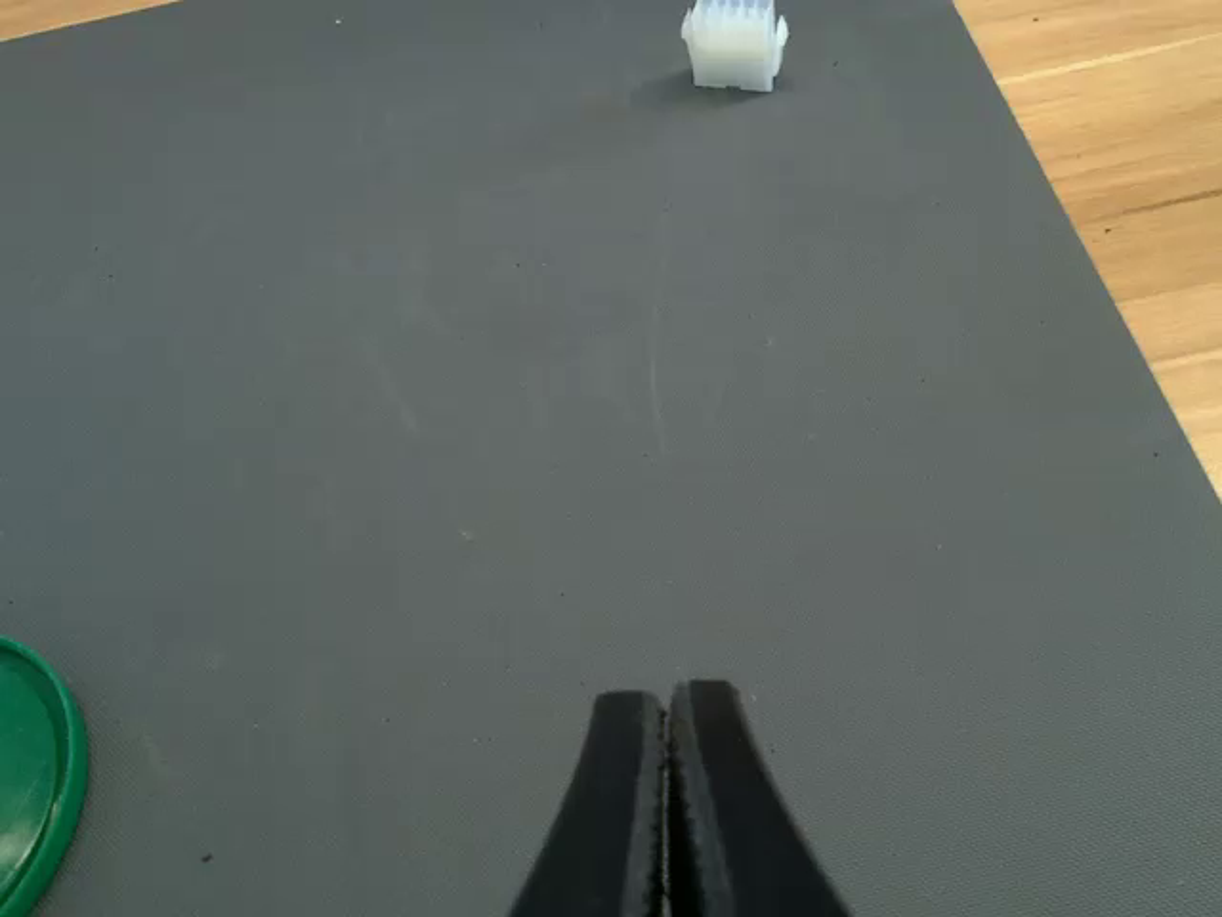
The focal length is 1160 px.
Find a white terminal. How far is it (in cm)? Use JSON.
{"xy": [736, 37], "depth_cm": 34.2}
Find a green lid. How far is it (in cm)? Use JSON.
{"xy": [41, 717], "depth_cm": 26.6}
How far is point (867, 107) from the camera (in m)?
0.343
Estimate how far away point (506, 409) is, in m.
0.301
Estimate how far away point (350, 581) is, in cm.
27.8
